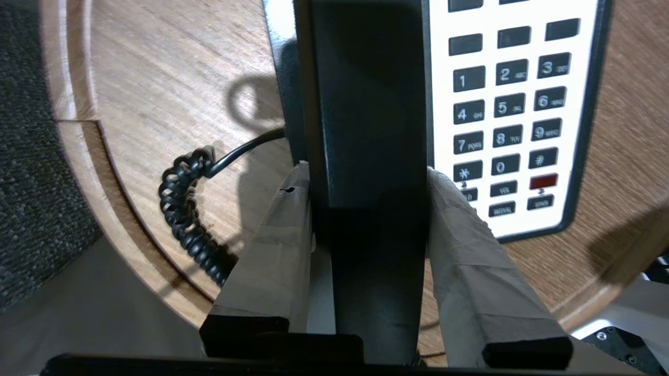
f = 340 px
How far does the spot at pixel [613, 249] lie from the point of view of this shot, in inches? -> 9.7
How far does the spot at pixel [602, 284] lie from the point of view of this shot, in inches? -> 9.9
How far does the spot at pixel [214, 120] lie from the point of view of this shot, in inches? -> 7.9
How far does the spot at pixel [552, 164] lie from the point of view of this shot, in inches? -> 7.0
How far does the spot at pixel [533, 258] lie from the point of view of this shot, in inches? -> 9.6
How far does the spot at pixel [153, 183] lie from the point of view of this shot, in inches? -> 8.2
